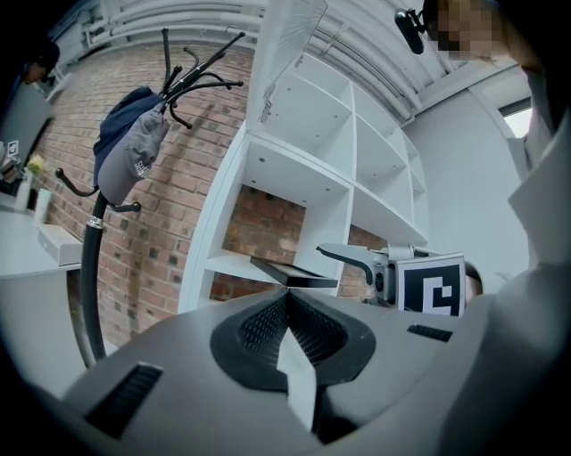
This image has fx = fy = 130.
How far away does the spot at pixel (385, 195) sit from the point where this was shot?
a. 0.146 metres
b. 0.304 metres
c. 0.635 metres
c. 0.635 metres
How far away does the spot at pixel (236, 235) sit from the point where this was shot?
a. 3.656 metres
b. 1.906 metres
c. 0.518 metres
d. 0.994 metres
c. 0.518 metres
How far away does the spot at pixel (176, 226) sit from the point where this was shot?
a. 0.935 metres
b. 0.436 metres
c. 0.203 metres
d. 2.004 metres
b. 0.436 metres
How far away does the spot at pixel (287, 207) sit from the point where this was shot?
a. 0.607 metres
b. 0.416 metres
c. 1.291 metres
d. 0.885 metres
a. 0.607 metres
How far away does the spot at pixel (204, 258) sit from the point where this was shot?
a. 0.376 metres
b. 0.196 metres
b. 0.196 metres
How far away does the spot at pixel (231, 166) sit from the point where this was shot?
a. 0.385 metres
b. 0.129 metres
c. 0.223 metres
c. 0.223 metres
